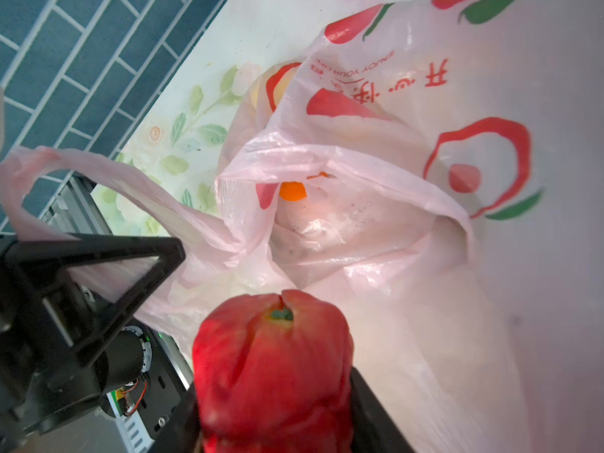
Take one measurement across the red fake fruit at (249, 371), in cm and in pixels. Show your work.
Actual size ≈ 4.6 cm
Opposite edges: (194, 371), (350, 371)
Size in the image = 350 - 194 = 156 px
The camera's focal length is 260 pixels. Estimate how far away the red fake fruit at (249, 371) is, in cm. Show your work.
Distance = focal length · actual size / size in the image = 260 · 4.6 / 156 = 7.7 cm
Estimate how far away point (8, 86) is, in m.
0.33
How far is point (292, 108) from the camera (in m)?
0.15
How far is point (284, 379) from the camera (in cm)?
6.9
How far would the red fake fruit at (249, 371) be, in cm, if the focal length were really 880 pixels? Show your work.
Distance = focal length · actual size / size in the image = 880 · 4.6 / 156 = 25.9 cm
